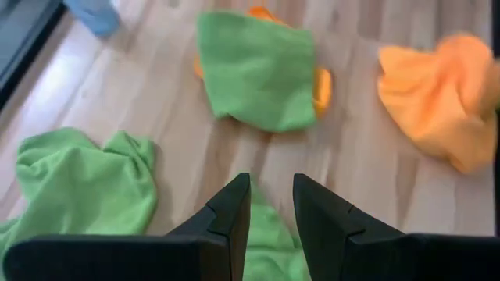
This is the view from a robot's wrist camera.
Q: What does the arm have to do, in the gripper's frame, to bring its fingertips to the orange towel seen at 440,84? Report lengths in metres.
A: 0.227 m to the right, 0.016 m up, 0.227 m forward.
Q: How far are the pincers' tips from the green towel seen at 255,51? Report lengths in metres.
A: About 0.286 m.
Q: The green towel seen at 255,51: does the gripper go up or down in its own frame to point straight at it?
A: Up.
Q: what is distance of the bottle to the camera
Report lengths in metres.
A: About 0.383 m.
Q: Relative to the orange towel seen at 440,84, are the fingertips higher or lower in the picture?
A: Lower.
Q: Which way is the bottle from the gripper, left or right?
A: Left.
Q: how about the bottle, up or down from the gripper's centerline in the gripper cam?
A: Up.
